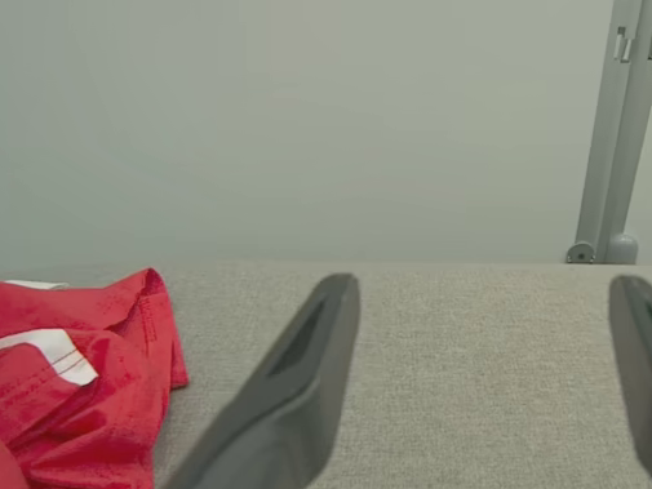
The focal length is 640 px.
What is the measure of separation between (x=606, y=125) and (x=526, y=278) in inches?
13.35

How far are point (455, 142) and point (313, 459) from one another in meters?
0.665

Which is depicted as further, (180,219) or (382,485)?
(180,219)

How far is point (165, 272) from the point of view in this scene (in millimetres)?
479

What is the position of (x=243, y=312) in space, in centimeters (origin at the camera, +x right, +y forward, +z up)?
(-5.0, 41.9, -4.3)

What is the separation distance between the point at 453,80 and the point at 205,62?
26.3cm

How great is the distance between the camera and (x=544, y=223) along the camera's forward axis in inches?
29.47

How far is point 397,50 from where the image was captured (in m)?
0.676

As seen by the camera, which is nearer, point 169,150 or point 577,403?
point 577,403

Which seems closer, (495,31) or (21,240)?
(495,31)

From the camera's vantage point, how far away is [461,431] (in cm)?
30.2

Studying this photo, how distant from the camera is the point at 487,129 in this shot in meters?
0.703

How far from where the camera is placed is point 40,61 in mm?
730

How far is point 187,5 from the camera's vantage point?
0.685 meters

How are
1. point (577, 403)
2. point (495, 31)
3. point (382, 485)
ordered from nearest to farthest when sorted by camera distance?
point (382, 485), point (577, 403), point (495, 31)

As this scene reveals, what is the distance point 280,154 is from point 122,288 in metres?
0.348

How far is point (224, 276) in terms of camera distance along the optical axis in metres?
0.466

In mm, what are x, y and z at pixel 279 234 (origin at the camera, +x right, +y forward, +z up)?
(-52, 795, 13)

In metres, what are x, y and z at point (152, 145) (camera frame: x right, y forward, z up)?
(-0.186, 0.759, 0.111)

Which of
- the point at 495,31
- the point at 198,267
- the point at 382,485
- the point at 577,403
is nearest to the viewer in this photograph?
the point at 382,485

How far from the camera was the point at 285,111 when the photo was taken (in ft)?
2.372

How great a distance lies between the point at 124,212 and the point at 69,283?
1.090 feet

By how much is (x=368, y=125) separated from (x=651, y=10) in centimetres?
33.5
